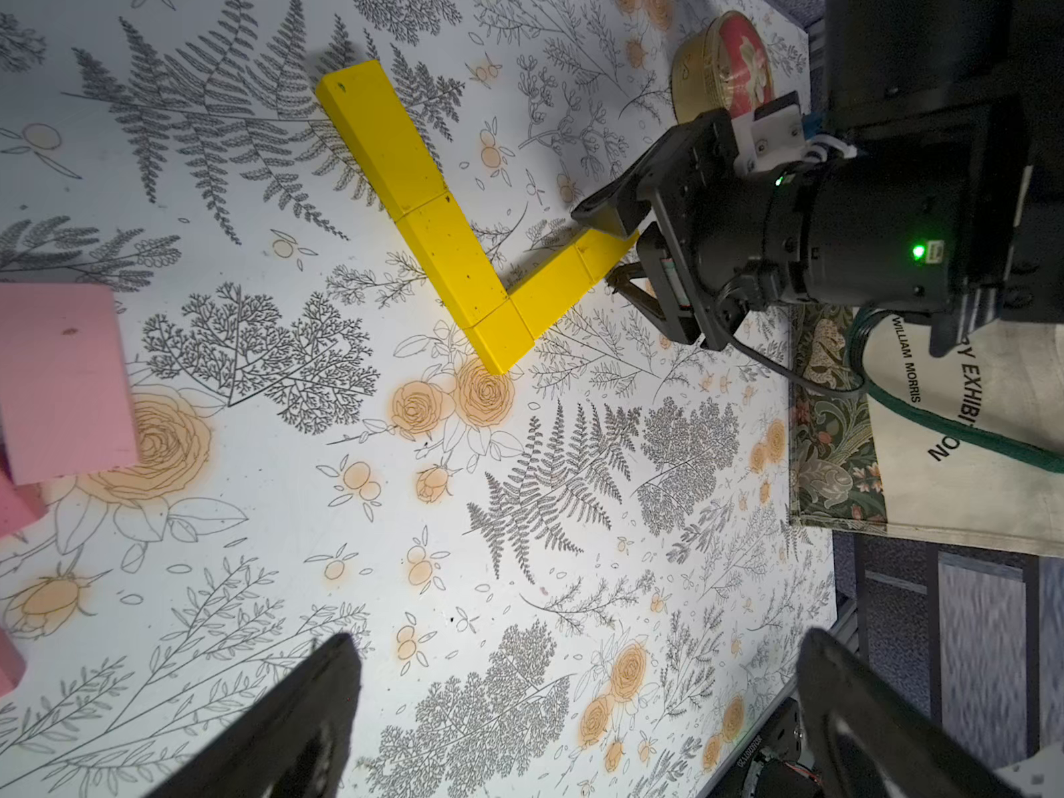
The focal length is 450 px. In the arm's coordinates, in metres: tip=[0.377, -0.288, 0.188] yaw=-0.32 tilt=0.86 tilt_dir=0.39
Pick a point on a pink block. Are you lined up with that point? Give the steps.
Pink block: at (54, 342)
Spot straight below the gripper: (349, 522)
Error right in the picture ≈ -0.095 m
Error up in the picture ≈ 0.071 m
Picture right, in the arm's axes = (cos(yaw), sin(yaw)) = (cos(-0.32), sin(-0.32)) = (0.949, -0.315)
Picture up, in the arm's axes = (-sin(yaw), cos(yaw)) = (0.315, 0.949)
Move = error right × picture right + error up × picture up = -0.095 × (0.949, -0.315) + 0.071 × (0.315, 0.949) = (-0.068, 0.097) m
Target = tip + move = (0.377, -0.288) + (-0.068, 0.097) = (0.309, -0.191) m
Length of the move = √((-0.068)² + 0.097²) = 0.118 m
Lined up (within 0.02 m)? 0.118 ≥ 0.02, so no
